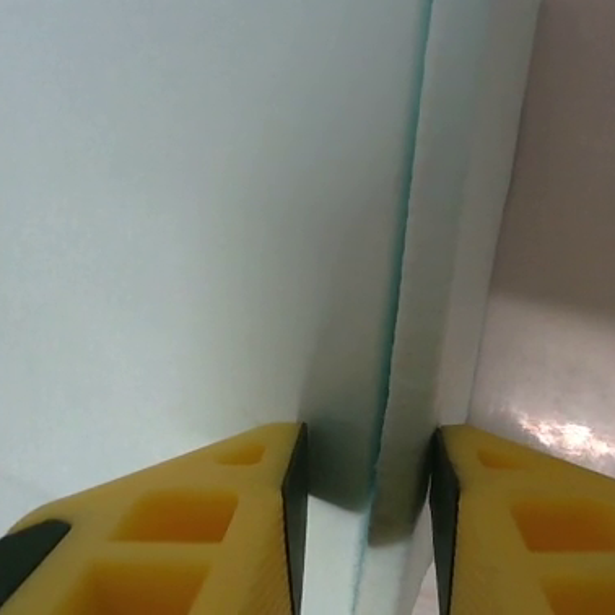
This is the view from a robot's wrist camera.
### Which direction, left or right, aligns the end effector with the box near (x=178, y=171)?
left

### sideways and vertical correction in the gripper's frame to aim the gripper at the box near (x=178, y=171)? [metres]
0.029 to the left / 0.037 up

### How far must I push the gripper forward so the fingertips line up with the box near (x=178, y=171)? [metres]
0.019

